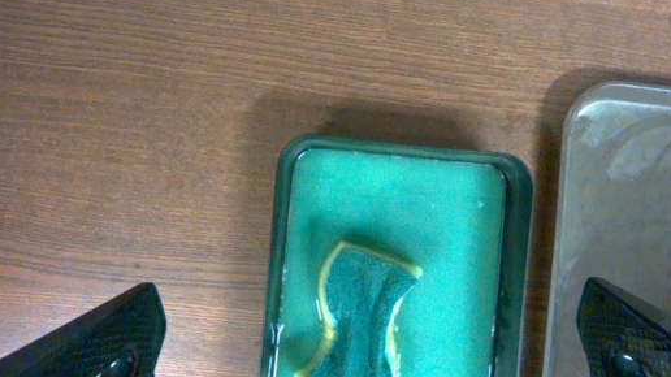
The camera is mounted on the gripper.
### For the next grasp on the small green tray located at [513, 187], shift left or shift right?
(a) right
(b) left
a

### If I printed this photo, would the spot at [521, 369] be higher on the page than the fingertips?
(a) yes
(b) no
b

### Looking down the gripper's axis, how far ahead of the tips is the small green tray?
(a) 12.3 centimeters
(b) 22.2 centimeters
b

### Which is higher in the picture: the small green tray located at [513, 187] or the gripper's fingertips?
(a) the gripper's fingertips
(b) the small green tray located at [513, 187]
b

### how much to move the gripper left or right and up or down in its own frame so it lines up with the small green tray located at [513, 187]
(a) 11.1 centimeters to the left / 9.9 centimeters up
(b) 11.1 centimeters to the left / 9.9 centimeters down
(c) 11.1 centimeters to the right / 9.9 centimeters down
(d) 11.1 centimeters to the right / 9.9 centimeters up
c

